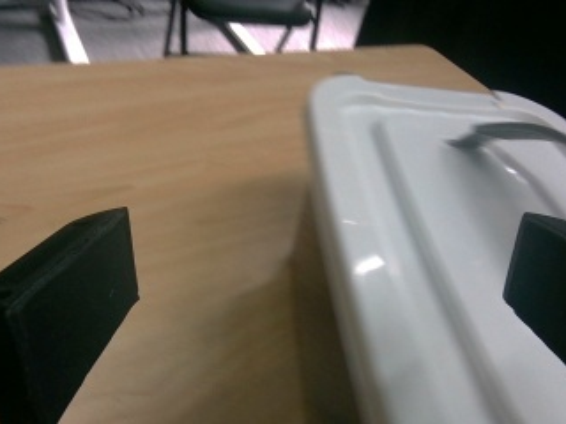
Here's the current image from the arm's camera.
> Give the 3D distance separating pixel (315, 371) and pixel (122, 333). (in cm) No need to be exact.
Estimated: 12 cm.
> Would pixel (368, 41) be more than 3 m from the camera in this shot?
no
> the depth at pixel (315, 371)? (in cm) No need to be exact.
It's 24 cm away.
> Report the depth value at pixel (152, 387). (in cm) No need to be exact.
It's 22 cm away.
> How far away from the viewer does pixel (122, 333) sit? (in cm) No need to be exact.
23 cm or so.
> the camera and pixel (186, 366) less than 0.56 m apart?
yes
